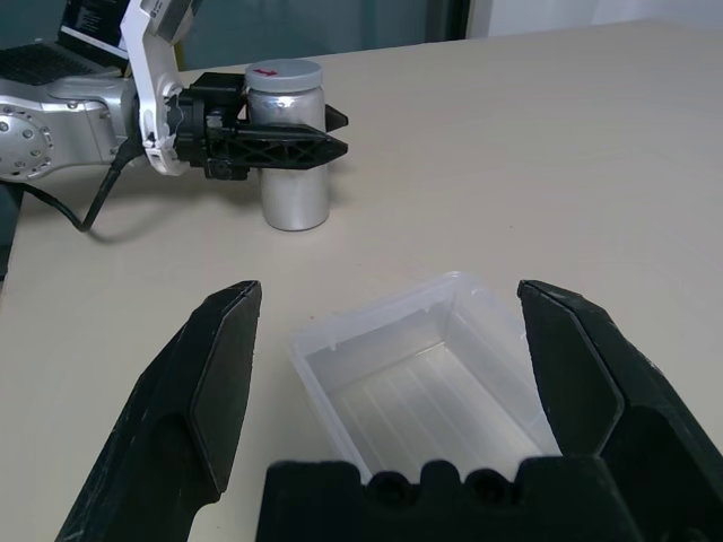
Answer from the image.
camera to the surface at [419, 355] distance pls The surface at [419, 355] sits about 249 millimeters away.
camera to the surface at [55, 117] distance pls The surface at [55, 117] sits about 284 millimeters away.
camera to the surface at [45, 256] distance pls The surface at [45, 256] sits about 332 millimeters away.
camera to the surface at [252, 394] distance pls The surface at [252, 394] sits about 237 millimeters away.
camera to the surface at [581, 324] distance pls The surface at [581, 324] sits about 96 millimeters away.
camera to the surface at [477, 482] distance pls The surface at [477, 482] sits about 60 millimeters away.
